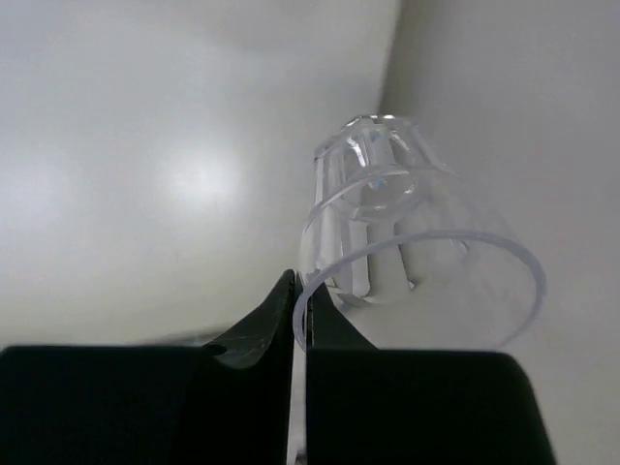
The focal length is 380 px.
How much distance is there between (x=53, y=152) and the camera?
0.243m

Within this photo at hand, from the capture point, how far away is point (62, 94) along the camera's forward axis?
8.94 inches

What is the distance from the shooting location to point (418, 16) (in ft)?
0.949

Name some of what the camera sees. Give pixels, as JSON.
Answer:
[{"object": "clear cup", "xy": [407, 243]}]

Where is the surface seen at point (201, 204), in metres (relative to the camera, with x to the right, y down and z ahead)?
(-0.094, -0.020, 0.305)

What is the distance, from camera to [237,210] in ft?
1.054

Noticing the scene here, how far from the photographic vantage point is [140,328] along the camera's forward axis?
0.351 metres

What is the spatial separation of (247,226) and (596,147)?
25.2 centimetres

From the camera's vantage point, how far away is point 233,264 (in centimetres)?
35.2

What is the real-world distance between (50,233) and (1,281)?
0.174 feet

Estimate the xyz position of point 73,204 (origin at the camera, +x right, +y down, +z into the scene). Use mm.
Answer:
(-173, -18, 266)

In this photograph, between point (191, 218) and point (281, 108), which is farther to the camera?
point (191, 218)

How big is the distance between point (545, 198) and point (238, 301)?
281 millimetres

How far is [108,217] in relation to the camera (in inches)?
11.04

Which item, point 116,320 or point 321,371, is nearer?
point 321,371

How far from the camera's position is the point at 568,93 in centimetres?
20.5

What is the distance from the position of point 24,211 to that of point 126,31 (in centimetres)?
14.0

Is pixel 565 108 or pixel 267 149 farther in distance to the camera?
pixel 267 149
